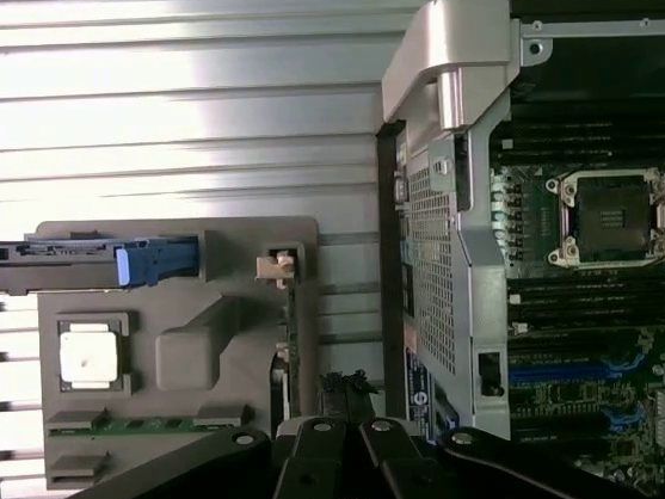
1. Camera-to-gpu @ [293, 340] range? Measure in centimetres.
29.9 cm
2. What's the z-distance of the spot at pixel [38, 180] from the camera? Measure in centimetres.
35.9 cm
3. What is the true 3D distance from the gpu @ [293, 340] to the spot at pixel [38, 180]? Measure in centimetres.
24.1 cm
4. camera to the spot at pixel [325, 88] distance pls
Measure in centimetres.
36.5 cm
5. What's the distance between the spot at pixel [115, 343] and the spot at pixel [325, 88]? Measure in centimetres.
25.0 cm
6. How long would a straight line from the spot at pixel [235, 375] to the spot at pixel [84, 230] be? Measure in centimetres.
16.2 cm
